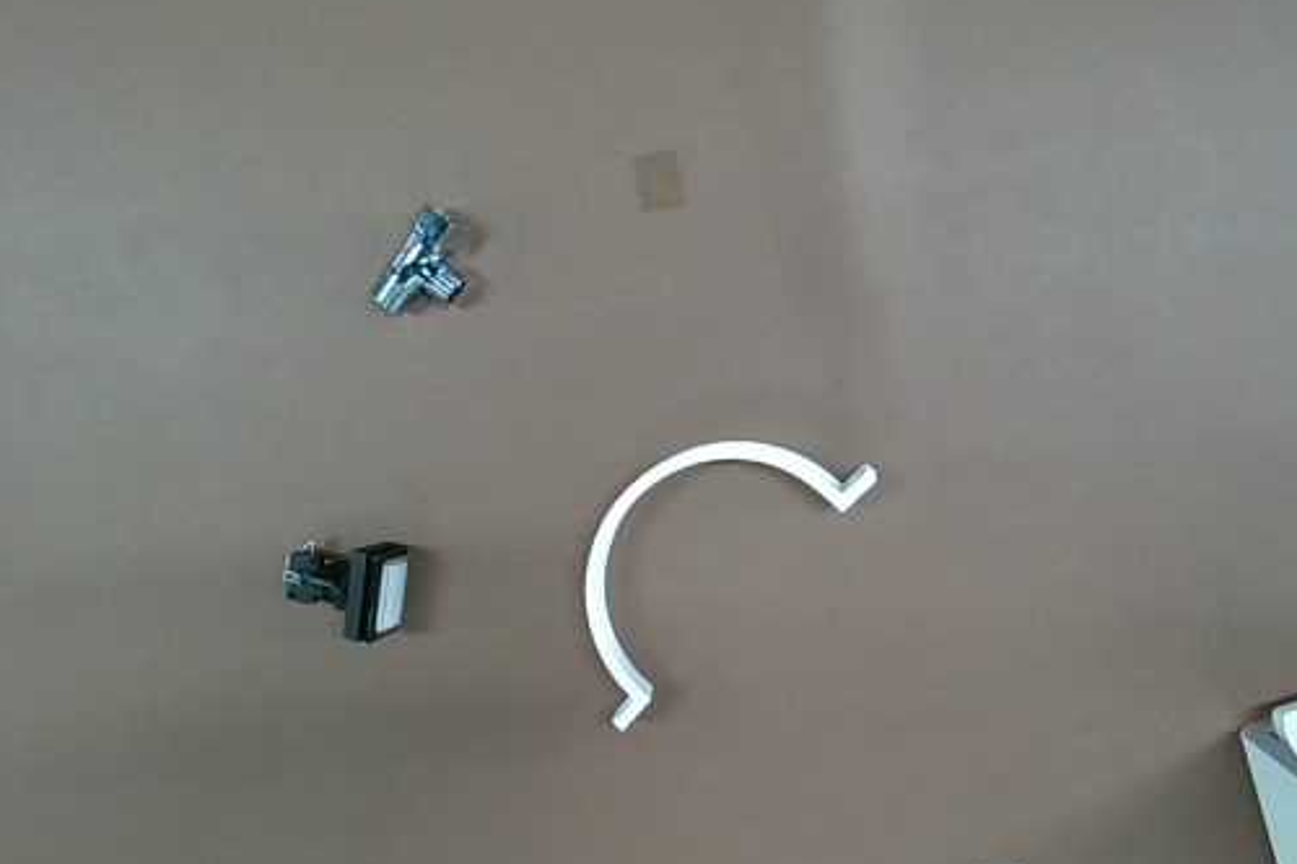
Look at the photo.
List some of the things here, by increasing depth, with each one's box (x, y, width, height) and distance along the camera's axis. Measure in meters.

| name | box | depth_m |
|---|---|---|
| metal T-shaped connector | [374, 205, 93, 109] | 0.523 |
| black electrical connector | [283, 542, 127, 101] | 0.531 |
| white curved plastic part | [584, 441, 293, 291] | 0.540 |

